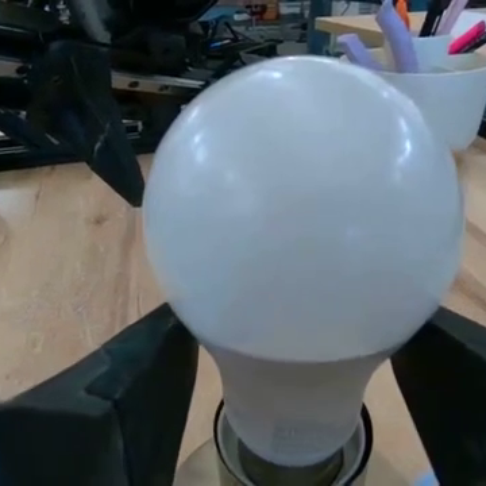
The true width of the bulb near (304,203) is 51 mm.
